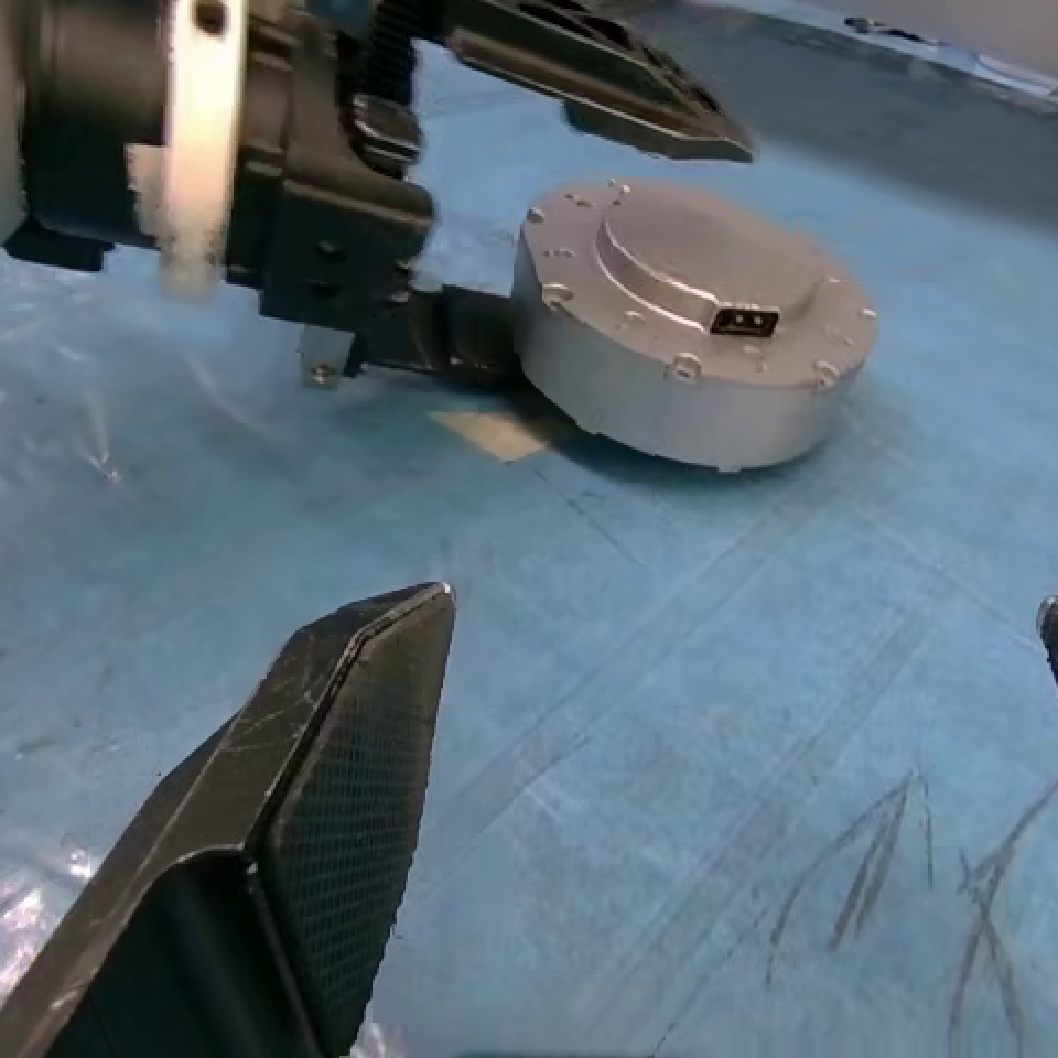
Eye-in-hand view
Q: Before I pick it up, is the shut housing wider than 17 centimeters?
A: No
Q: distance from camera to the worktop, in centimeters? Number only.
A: 16.8
